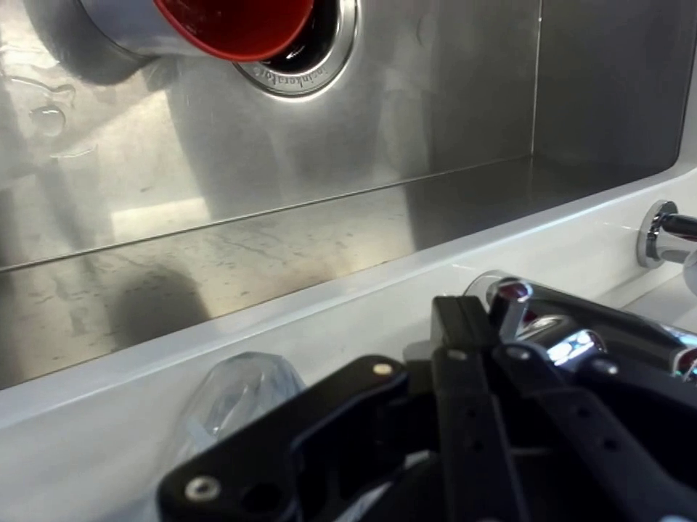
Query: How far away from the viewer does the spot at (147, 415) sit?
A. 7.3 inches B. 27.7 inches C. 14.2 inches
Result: A
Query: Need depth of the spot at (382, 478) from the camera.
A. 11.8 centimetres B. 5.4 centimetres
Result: A
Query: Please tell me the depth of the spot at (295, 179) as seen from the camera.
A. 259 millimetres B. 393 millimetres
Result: B
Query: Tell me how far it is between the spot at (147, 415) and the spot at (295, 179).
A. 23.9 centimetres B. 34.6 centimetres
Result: A
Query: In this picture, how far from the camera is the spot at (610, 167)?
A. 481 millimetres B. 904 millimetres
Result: A
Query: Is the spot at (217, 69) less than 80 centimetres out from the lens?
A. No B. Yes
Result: B
